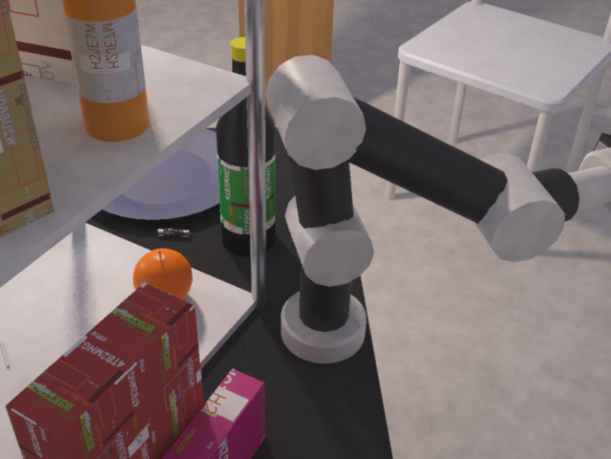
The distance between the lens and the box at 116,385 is 61.9 centimetres.
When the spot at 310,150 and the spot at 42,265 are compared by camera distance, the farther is the spot at 42,265.
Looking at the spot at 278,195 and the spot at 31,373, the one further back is the spot at 278,195.
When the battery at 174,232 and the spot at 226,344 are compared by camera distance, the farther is the battery at 174,232.
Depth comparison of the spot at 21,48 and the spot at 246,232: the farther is the spot at 246,232.
